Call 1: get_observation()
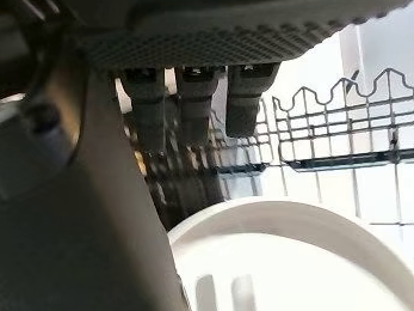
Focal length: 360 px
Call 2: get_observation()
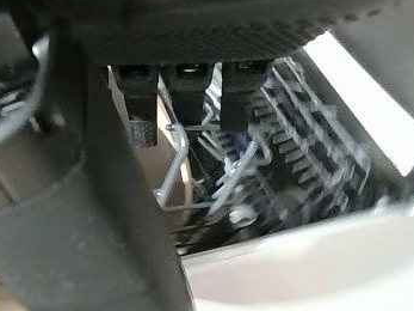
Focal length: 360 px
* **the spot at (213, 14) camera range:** 0.06m
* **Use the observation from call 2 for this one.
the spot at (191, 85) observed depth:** 0.14m
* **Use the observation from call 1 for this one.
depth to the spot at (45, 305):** 0.06m
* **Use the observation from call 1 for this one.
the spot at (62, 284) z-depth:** 0.06m
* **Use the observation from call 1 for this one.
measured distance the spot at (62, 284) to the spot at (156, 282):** 0.02m
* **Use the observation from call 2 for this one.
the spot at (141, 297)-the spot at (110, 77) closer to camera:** the spot at (141, 297)
